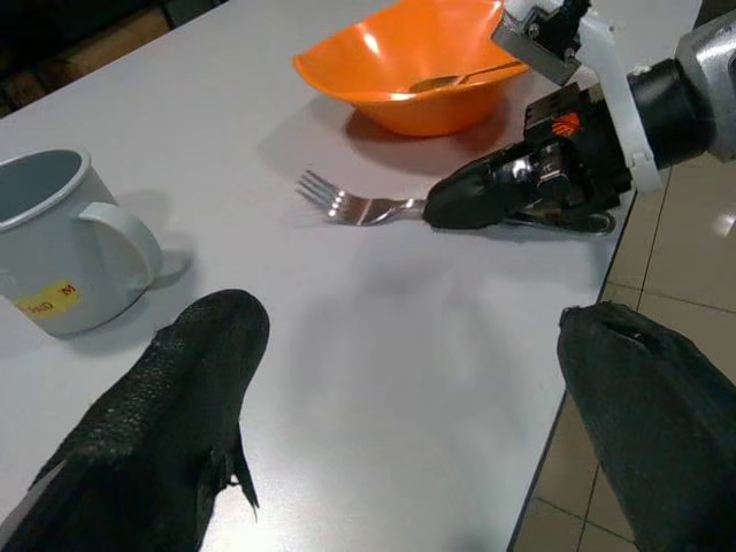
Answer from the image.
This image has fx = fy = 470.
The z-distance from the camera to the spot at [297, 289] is 26.0 centimeters.
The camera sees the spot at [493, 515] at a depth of 17.0 centimeters.
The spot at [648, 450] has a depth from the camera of 7.1 centimeters.
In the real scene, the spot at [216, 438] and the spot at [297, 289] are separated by 18.8 centimeters, point to point.
